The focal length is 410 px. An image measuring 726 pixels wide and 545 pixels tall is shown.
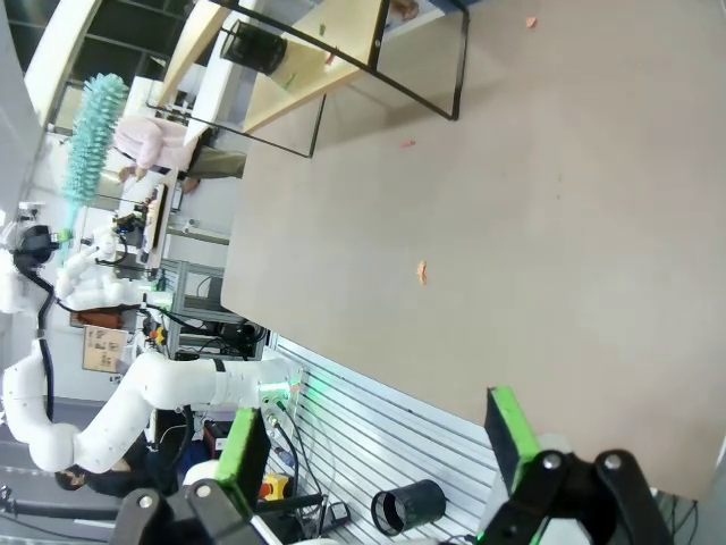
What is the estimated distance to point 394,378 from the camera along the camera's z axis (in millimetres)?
557

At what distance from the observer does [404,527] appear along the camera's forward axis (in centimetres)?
55.5

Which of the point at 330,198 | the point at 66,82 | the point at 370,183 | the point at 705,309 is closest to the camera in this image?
the point at 705,309

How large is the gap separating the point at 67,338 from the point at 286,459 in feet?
18.880

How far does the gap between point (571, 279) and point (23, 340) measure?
6773 mm

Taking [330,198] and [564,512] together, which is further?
[330,198]

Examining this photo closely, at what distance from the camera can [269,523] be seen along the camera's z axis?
0.896 metres

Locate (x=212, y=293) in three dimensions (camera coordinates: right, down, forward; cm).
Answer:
(-119.5, 10.0, 307.9)

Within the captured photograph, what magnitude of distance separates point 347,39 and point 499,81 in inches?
8.07

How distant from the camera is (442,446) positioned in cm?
63.9

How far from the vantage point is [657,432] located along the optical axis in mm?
278

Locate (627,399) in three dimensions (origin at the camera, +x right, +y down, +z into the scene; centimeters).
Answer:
(24.1, 10.8, 30.8)

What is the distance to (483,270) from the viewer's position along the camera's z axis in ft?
1.516

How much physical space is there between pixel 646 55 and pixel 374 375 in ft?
1.797

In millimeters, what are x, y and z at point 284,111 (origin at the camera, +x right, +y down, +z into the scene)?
(-125, -265, 596)

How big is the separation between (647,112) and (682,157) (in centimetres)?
6.2

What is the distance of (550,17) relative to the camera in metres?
0.407

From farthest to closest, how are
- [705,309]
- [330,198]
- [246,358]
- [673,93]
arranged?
1. [246,358]
2. [330,198]
3. [673,93]
4. [705,309]

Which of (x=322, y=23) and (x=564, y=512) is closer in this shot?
(x=564, y=512)

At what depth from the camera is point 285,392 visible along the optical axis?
1.009 m

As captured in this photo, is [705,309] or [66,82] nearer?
[705,309]

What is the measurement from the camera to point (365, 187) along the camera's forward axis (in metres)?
0.667

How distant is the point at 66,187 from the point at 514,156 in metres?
0.847
